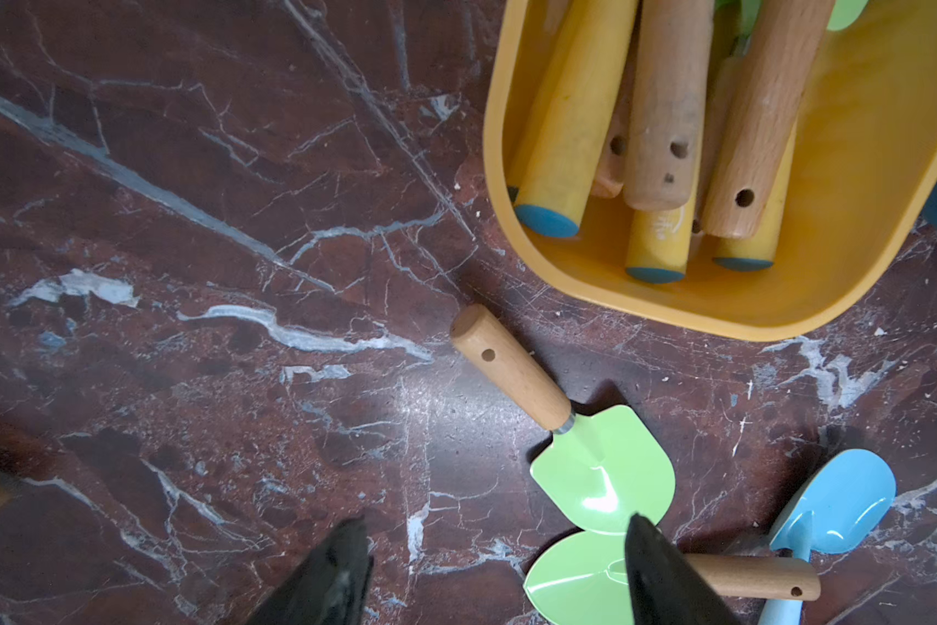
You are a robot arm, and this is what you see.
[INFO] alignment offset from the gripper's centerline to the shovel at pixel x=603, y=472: right by 6.8 cm, down by 9.0 cm
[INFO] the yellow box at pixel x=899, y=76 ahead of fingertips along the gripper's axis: 11.3 cm
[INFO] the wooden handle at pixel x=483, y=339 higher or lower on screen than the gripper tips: higher
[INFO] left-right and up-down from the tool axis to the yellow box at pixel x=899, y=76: right by 16.3 cm, up by 10.6 cm
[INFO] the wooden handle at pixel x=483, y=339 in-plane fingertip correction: left by 0.5 cm, up by 0.9 cm
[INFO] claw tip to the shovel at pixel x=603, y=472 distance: 15.3 cm
